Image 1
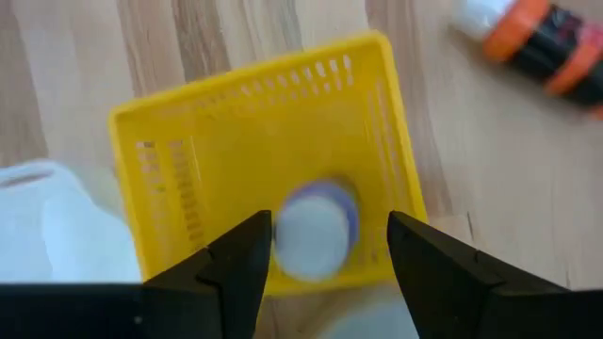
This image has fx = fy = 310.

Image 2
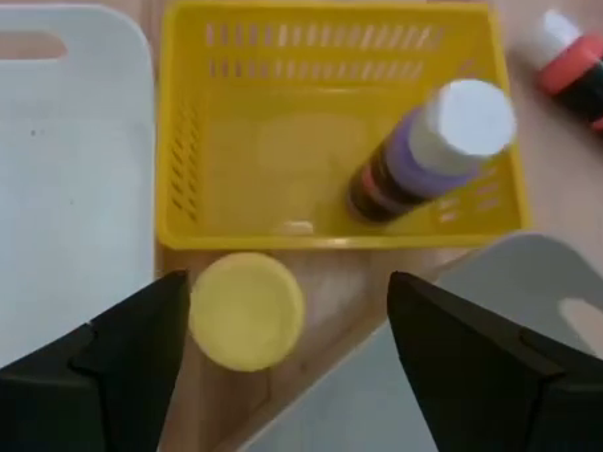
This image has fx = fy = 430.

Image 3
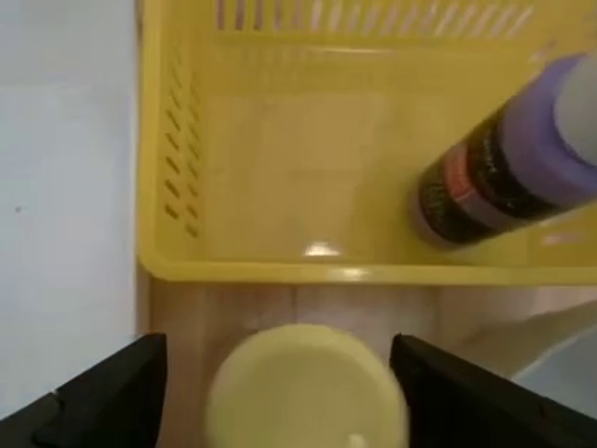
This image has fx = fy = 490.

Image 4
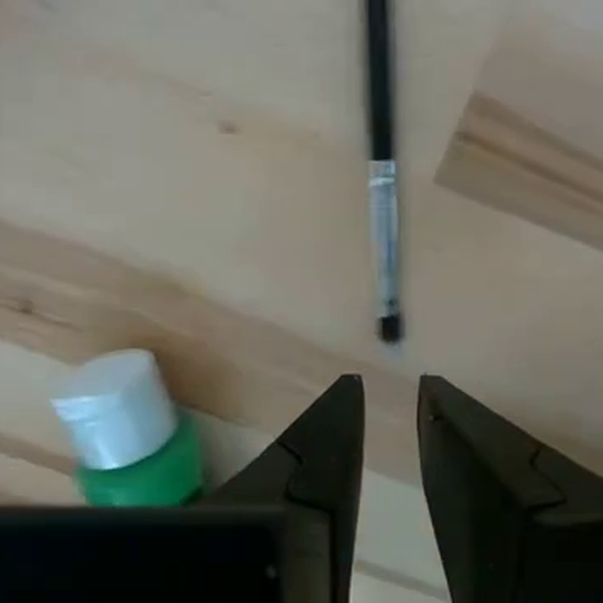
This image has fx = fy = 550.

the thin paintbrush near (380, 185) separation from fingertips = 6 cm
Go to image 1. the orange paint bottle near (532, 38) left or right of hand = right
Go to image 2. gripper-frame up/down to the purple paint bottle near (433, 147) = 3 cm up
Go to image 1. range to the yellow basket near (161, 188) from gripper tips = 13 cm
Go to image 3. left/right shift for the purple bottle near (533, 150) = 6 cm to the right
